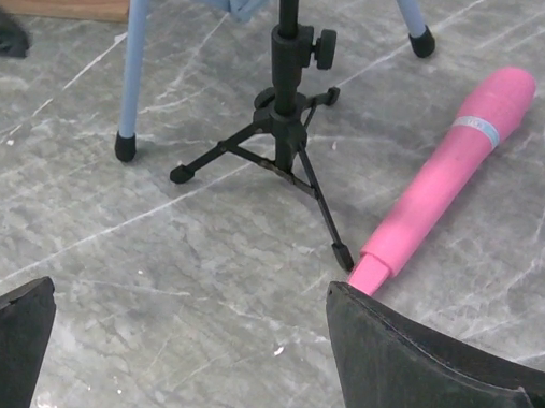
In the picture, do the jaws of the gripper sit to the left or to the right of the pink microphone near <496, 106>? left
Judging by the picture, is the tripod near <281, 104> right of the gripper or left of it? right
